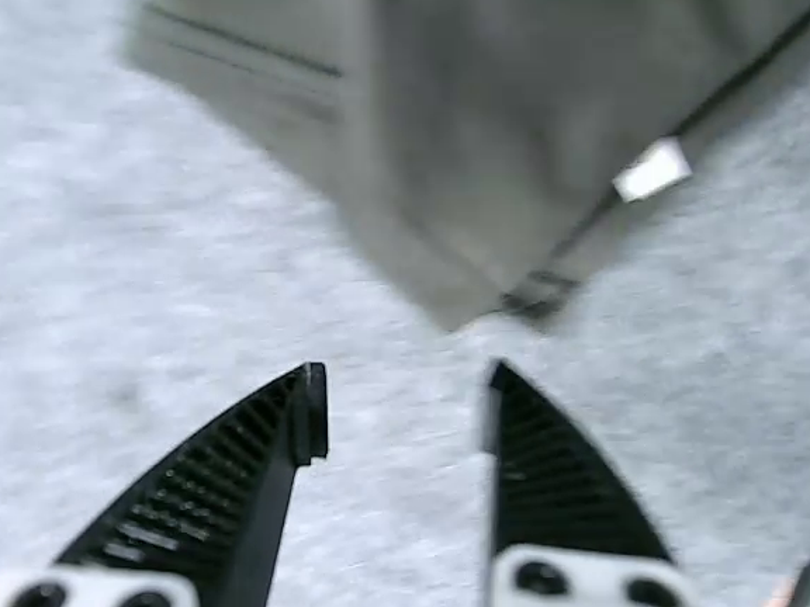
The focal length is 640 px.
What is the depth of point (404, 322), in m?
0.21
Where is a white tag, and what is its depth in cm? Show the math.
Location: (663, 165)
Endpoints: (642, 155), (660, 190)
Size in the image = √((660 − 642)² + (190 − 155)²) = 39 px
True size ≈ 1.1 cm
Depth = focal length × true size / size in the image = 640 × 1.1 / 39 = 18.1 cm
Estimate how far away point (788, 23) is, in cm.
15.2
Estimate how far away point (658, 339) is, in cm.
18.7
